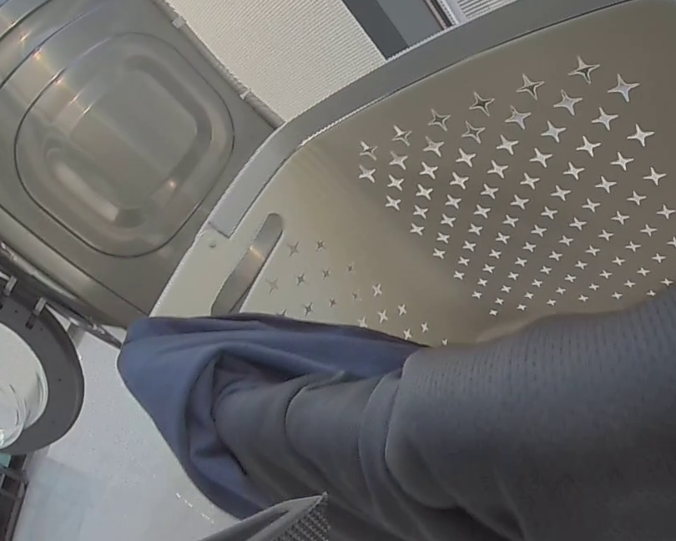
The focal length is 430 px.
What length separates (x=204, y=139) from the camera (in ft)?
2.190

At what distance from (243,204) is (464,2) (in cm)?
71.0

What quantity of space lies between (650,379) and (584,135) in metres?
0.273

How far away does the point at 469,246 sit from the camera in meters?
0.431

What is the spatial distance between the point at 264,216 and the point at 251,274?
0.053m

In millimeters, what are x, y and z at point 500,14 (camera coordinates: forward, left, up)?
(240, -90, 164)

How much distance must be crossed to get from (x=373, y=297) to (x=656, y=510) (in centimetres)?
40.0

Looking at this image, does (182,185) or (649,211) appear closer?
(649,211)

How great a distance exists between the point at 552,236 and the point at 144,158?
539mm

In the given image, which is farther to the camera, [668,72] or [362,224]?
[362,224]

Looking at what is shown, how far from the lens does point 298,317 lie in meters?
0.407

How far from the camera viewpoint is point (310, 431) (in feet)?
0.570

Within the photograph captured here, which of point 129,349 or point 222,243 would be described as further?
point 222,243

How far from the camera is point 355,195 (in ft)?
1.416

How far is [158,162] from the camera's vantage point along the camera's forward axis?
0.624 metres

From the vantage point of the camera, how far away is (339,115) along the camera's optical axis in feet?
1.223

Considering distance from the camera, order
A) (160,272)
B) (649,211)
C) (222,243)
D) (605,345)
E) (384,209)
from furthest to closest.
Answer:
(160,272) → (384,209) → (222,243) → (649,211) → (605,345)

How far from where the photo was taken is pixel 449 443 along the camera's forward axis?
0.085 m

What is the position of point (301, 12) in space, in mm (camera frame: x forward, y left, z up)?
(1001, 123, 607)

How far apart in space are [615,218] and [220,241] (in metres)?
0.333

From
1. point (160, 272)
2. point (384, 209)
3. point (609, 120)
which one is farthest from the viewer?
point (160, 272)

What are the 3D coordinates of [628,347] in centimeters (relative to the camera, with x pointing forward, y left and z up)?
(5.9, -4.6, -1.3)

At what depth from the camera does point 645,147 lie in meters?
0.243
